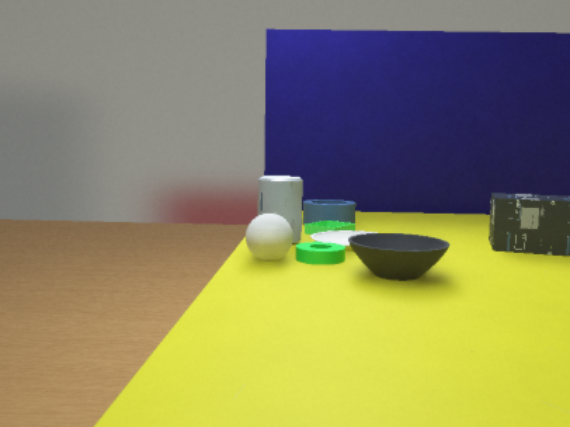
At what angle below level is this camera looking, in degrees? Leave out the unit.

7

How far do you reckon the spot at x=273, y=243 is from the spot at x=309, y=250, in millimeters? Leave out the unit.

53

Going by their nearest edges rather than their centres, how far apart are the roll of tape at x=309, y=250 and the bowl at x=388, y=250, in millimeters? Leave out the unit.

34

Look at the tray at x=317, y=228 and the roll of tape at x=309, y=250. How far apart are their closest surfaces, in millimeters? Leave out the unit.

147

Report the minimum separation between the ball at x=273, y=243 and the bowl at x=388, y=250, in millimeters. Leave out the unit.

84

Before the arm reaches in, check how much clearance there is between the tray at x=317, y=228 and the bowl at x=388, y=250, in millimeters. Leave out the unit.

208

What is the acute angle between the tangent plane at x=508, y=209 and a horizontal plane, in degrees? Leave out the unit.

90

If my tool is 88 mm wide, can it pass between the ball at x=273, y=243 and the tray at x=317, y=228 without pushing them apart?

yes

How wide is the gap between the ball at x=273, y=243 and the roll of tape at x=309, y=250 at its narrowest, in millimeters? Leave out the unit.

8

